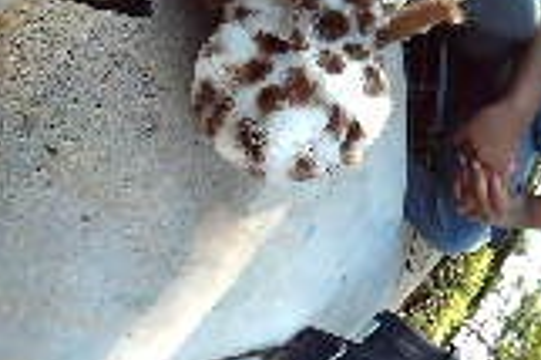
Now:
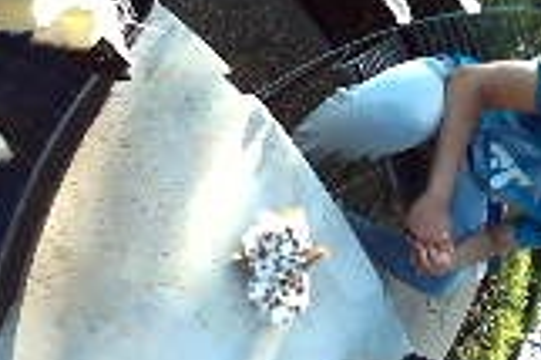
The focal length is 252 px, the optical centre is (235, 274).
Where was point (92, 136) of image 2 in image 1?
out of view
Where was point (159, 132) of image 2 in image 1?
out of view
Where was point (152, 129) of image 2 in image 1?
out of view
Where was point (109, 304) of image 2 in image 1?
out of view
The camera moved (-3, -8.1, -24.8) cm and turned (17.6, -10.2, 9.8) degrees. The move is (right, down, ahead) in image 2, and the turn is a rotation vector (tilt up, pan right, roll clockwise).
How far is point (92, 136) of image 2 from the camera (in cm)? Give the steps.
Match in image 1: out of view, so can't triangulate
Depth ~ 23.0 cm
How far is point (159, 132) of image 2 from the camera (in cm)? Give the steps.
Match in image 1: out of view, so can't triangulate
Depth ~ 26.5 cm
